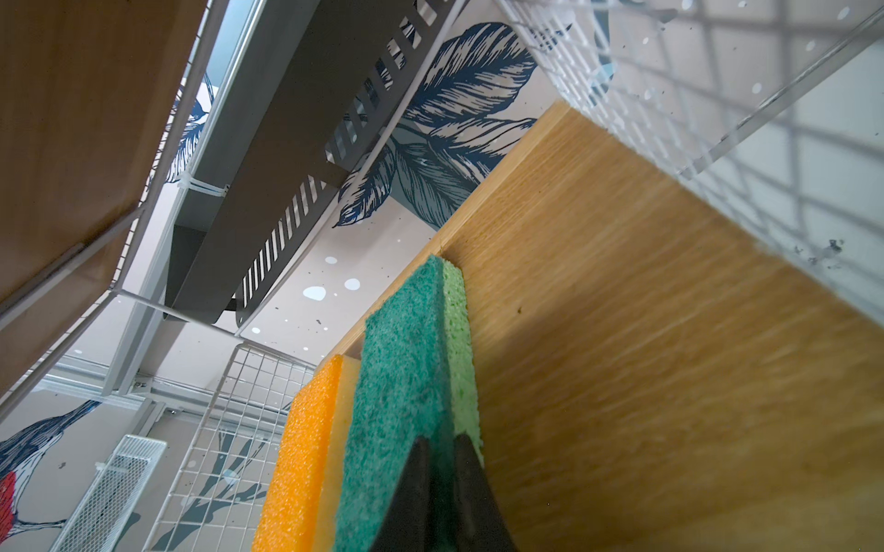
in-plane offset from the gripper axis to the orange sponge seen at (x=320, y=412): Left by 2.8 in, then down by 2.7 in
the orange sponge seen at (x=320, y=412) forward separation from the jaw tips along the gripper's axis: 2.8 in
